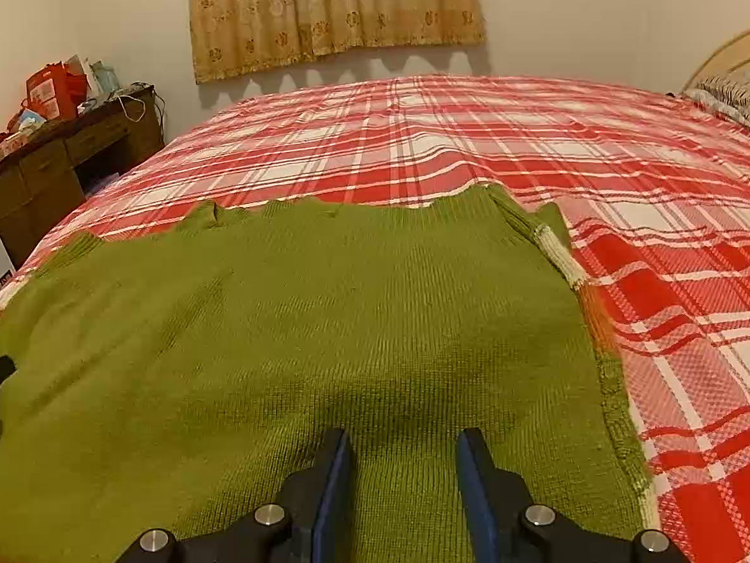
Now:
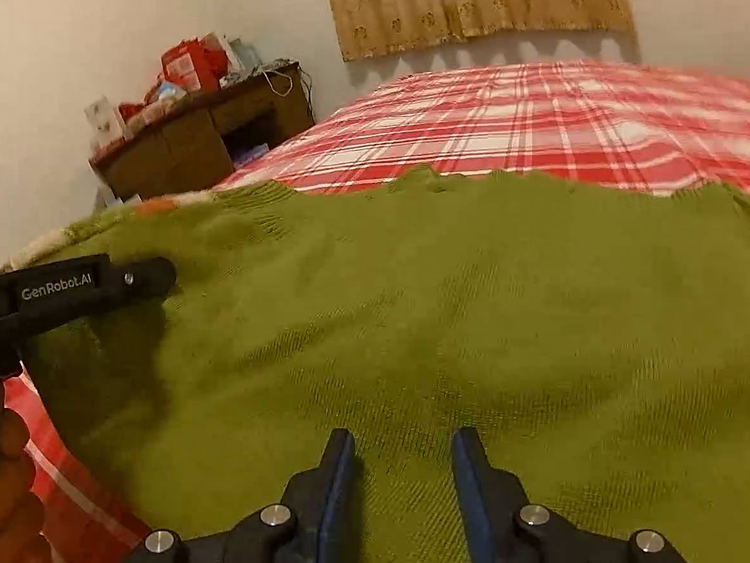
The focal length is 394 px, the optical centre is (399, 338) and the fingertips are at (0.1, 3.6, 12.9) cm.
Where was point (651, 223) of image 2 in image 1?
[405, 235]
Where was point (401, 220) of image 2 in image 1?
[177, 260]
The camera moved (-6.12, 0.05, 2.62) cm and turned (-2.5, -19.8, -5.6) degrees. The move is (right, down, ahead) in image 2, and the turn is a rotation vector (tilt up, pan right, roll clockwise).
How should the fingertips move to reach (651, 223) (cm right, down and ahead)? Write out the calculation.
In image 1: (405, 235)
Lens distortion: too large to triangulate
Depth: about 16.6 cm
Right of the camera: about 12.9 cm
Down from the camera: about -5.9 cm
Offset = (right, down, depth) - fingertips = (12.9, -5.9, 16.6) - (0.1, 3.6, 12.9) = (12.8, -9.5, 3.7) cm
Between the fingers? no
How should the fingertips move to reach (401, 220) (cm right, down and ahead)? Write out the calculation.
In image 1: (177, 260)
Lens distortion: too large to triangulate
Depth: about 23.1 cm
Right of the camera: about 0.1 cm
Down from the camera: about -7.1 cm
Offset = (right, down, depth) - fingertips = (0.1, -7.1, 23.1) - (0.1, 3.6, 12.9) = (0.0, -10.7, 10.2) cm
Between the fingers? no
